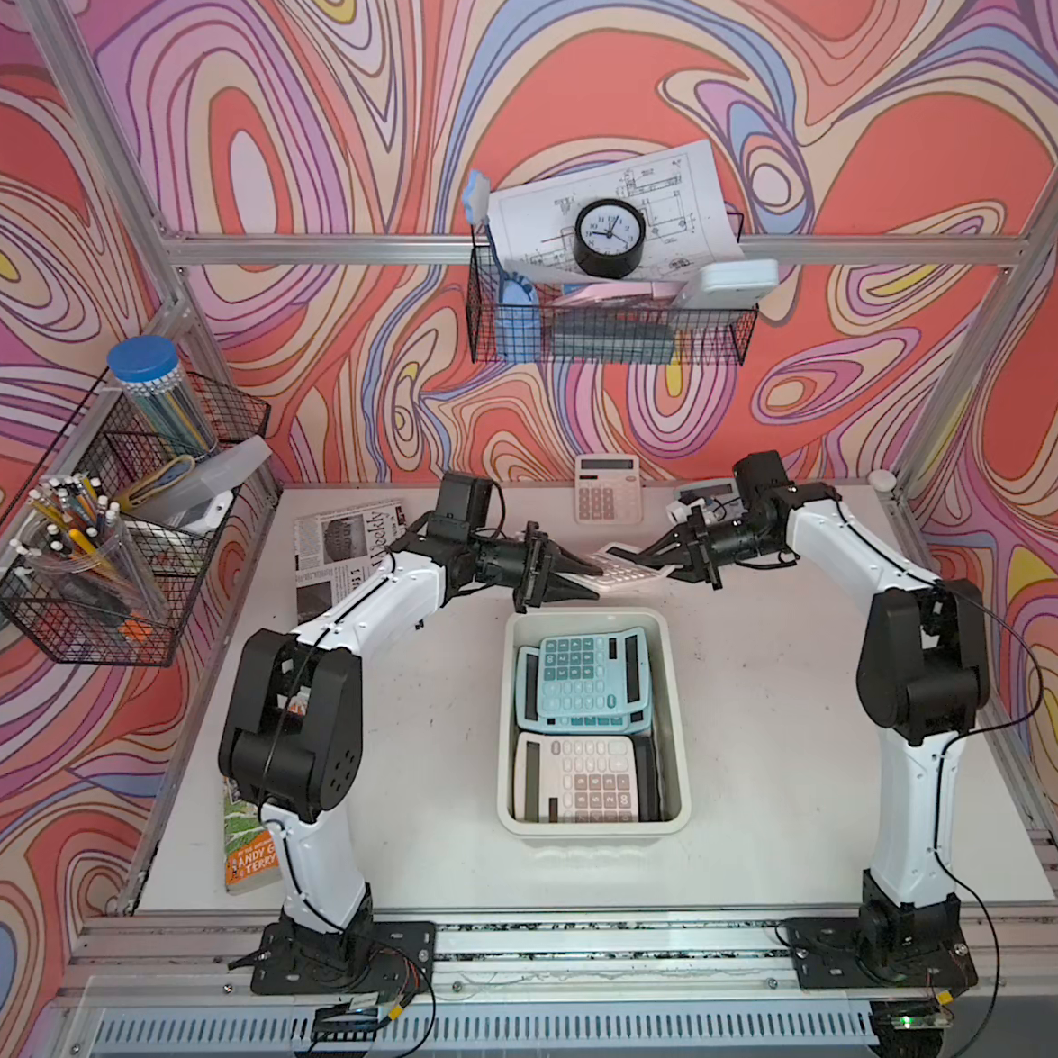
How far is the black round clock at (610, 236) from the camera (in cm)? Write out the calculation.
Real size ≈ 8.6 cm
Edge pixels: (574, 236), (646, 236)
Size in the image = 646 - 574 = 72 px
Focal length ≈ 660 px
Distance = focal length × real size / size in the image = 660 × 8.6 / 72 = 78.8 cm
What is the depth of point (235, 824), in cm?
80.1
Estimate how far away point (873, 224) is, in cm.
91.5
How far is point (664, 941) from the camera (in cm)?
77.3
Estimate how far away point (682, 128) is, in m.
0.823
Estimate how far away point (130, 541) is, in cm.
66.8
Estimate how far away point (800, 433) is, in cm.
118.7
